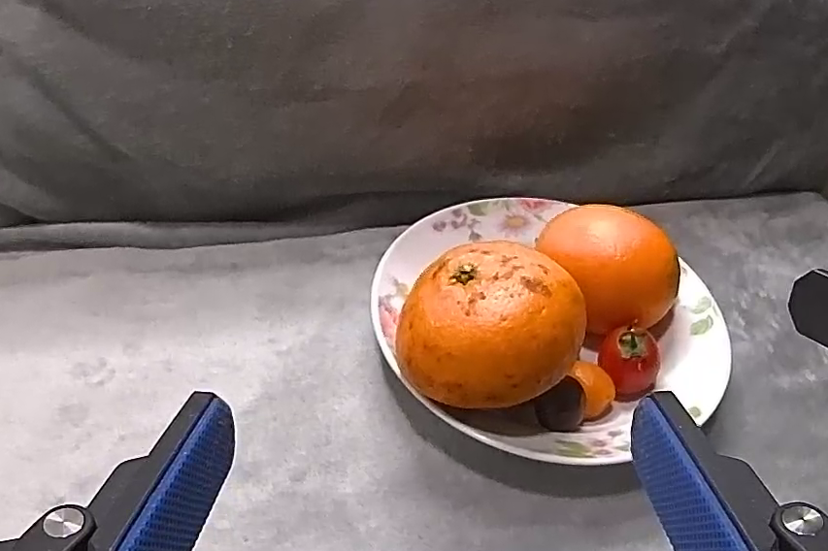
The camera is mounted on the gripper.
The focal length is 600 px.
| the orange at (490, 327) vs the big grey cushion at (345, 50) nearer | orange |
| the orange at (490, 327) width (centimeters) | 7.0 |
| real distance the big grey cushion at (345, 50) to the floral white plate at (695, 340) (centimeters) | 23.2 |
